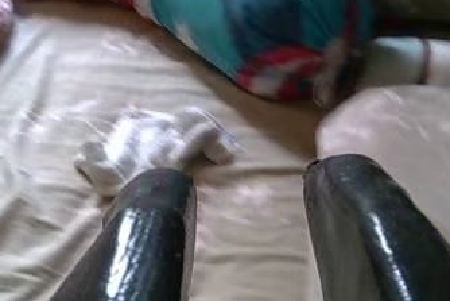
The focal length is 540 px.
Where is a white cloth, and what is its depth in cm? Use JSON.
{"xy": [151, 146], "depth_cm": 69.2}
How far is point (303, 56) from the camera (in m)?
0.700
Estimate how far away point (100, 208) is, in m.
0.636
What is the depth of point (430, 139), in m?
0.521
